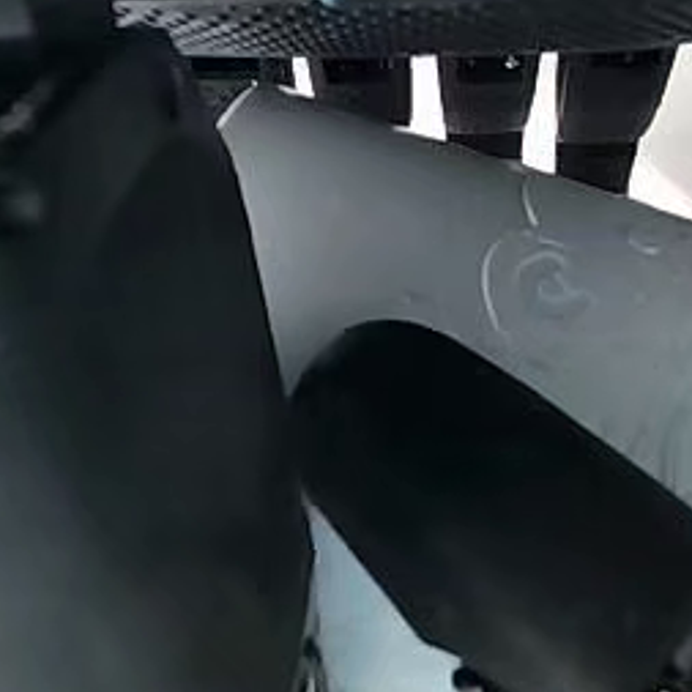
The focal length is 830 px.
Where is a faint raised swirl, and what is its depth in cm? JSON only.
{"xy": [548, 280], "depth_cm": 9.3}
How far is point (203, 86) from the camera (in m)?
0.109
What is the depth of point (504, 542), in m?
0.066
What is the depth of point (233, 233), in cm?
6.6
